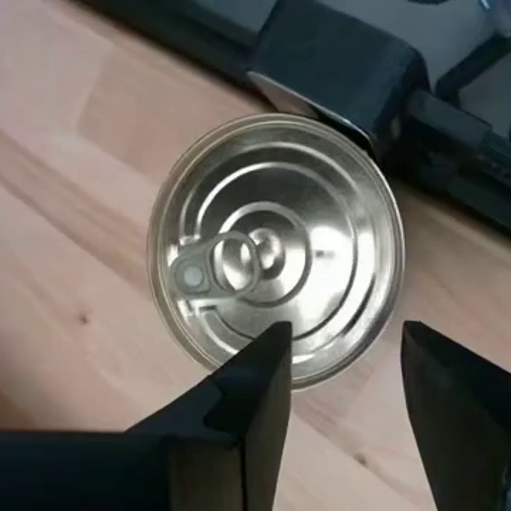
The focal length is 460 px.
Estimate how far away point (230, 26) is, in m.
0.19
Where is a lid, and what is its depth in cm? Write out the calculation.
Position in the image: (274, 236)
Endpoints: (151, 218), (400, 275)
Span in pixels = sqrt((400 - 151)^2 + (275 - 218)^2) = 255 px
Actual span: about 8.0 cm
Depth = focal length * actual span / span in pixels = 460 * 8.0 / 255 = 14.4 cm
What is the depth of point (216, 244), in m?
0.14
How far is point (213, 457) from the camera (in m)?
0.04
